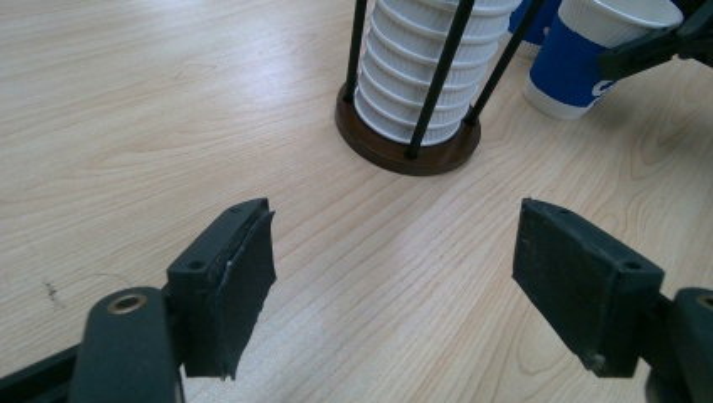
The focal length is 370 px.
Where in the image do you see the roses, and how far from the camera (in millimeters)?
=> This photo doesn't show any roses.
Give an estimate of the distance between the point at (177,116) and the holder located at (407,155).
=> Around 153 mm.
